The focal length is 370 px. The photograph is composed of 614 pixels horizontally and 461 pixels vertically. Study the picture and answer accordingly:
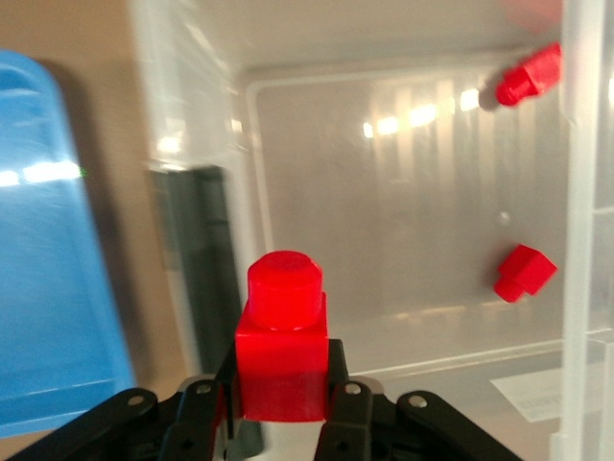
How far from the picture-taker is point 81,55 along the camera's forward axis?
31.4 centimetres

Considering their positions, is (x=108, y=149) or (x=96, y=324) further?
(x=96, y=324)

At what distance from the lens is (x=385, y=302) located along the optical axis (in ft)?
1.29

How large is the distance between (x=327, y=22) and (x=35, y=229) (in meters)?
0.32

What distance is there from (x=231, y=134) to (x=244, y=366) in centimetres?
25.5

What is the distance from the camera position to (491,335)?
0.42 meters

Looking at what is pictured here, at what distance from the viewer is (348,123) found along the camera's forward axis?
1.142ft

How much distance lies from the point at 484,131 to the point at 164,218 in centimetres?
31.9

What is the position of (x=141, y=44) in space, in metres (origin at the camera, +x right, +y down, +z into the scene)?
(-0.145, -0.164, 0.318)

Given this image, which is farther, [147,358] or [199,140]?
[147,358]

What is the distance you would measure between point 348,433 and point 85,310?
352mm

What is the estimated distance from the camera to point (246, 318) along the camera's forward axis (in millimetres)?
130

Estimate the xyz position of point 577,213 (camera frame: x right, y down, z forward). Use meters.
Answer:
(0.289, -0.023, 0.399)

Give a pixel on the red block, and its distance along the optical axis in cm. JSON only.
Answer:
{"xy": [281, 351], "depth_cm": 12.3}

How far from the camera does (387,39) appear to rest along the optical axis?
1.092ft

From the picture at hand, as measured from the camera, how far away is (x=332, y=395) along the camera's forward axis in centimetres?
11.7

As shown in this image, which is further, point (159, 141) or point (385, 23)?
point (385, 23)

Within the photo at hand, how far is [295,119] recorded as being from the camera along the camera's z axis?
1.123 ft
